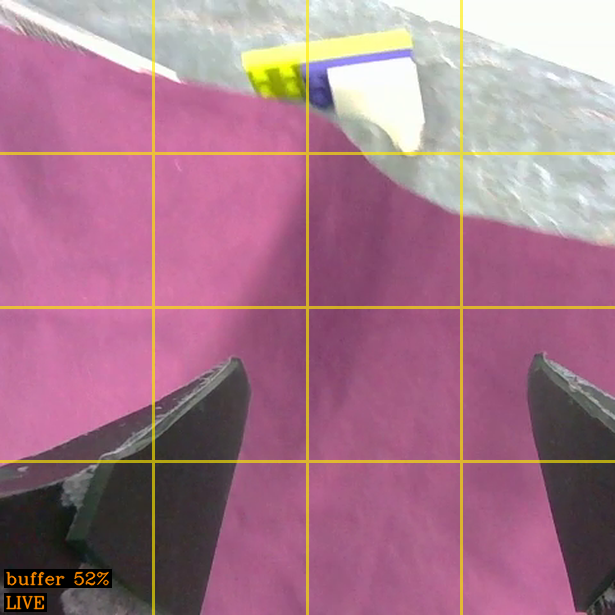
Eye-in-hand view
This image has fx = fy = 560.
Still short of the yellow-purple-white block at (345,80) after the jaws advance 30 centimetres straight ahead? Nope
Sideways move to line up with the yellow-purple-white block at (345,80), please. Left by 2.5 centimetres
